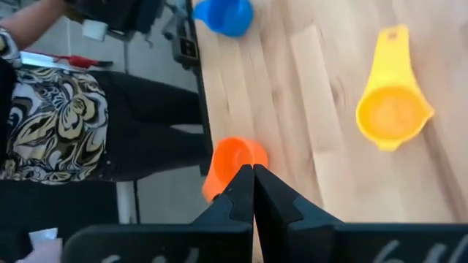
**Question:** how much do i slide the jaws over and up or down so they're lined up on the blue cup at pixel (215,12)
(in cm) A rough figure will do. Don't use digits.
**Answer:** left: four centimetres and up: eleven centimetres

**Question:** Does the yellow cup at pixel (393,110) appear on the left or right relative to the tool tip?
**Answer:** right

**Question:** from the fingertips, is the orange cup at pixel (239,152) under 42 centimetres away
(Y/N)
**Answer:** Y

